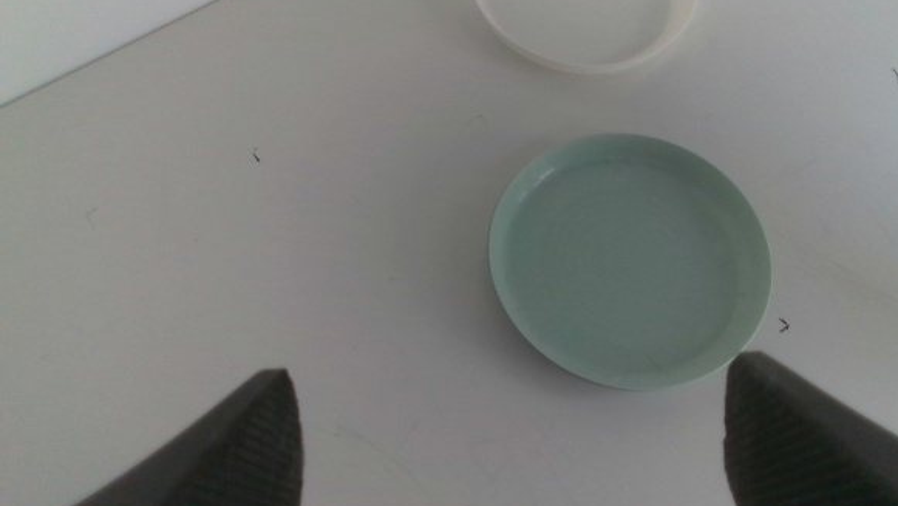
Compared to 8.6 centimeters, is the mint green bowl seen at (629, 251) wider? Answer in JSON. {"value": true}
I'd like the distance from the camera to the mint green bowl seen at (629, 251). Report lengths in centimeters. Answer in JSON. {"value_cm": 49}
